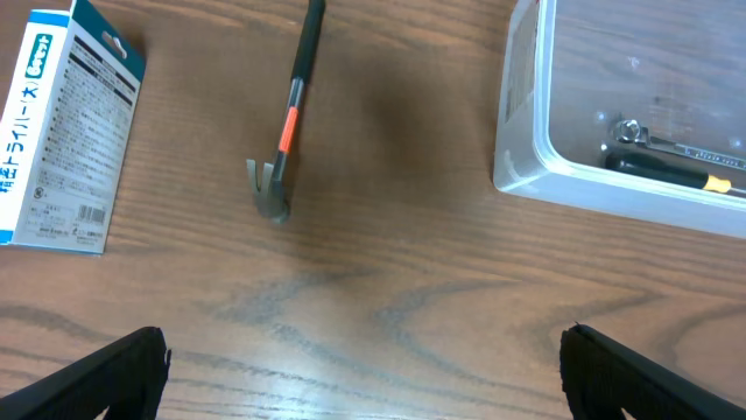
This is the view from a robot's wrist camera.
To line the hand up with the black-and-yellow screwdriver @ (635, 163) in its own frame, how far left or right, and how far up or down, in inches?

right 8.2 in; down 1.0 in

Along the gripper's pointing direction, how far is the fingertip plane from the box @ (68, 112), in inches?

5.9 in

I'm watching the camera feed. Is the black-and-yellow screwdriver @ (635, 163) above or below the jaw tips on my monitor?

above

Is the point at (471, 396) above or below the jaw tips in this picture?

below

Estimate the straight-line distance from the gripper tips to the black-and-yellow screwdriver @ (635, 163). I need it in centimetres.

30.2 cm

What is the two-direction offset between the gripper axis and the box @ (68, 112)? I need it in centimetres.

left 17.8 cm; up 2.8 cm

